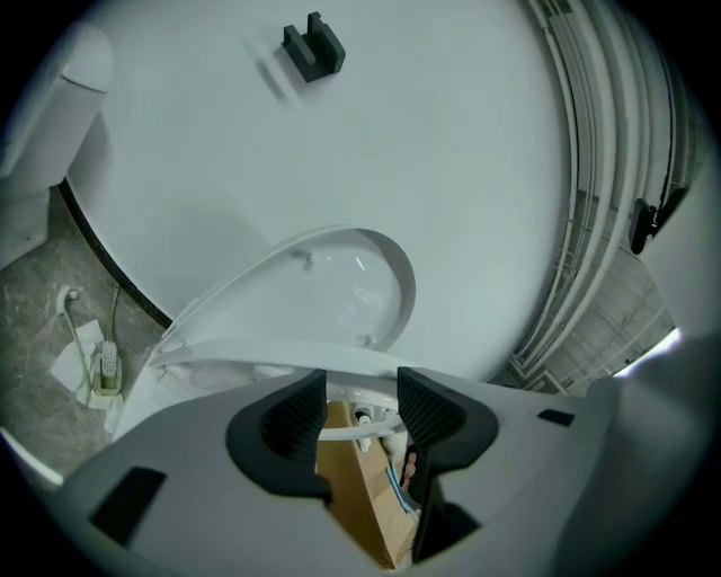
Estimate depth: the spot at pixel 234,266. It's roughly 47.1 cm from the lens.
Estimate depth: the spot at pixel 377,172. It's roughly 44.2 cm from the lens.
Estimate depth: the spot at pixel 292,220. It's roughly 45.6 cm from the lens.
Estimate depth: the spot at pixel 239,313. It's roughly 28.2 cm from the lens.
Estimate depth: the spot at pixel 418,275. It's roughly 67.3 cm from the lens.
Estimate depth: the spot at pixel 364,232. It's roughly 30.5 cm from the lens.
